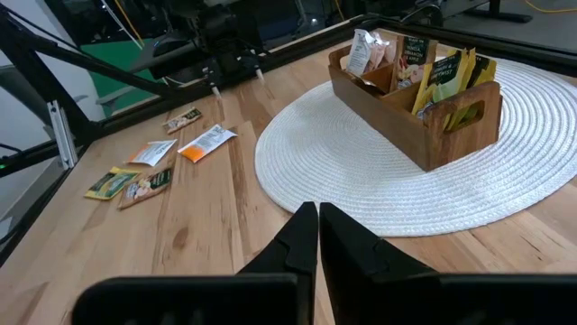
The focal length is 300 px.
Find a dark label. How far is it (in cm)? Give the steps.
Position in the image: (416, 46)
Edges: (413, 63), (416, 38)
Size in the image = sqrt((416 - 413)^2 + (63 - 38)^2) = 25 px
True size: about 2.8 cm
Distance = focal length * true size / size in the image = 300 * 2.8 / 25 = 33.6 cm
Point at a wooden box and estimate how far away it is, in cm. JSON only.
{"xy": [434, 145], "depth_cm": 26.5}
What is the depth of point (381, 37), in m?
0.633
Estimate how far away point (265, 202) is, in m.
0.317
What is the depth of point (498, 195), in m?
0.236
